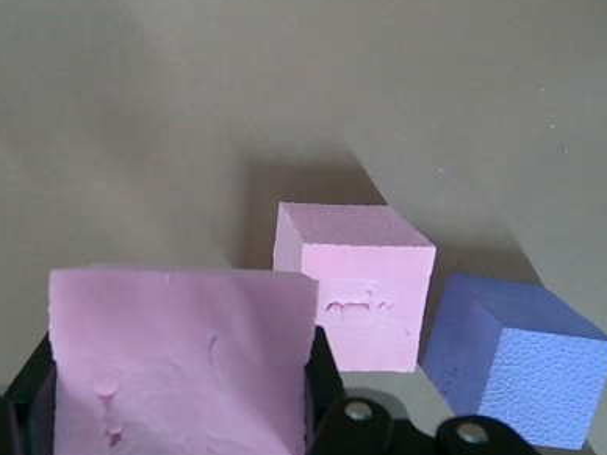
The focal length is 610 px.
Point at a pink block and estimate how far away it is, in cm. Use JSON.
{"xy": [369, 261], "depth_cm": 26.7}
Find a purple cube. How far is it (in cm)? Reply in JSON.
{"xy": [517, 358], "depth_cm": 28.2}
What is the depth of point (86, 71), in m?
0.298
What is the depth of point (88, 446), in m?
0.131
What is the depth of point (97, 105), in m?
0.302
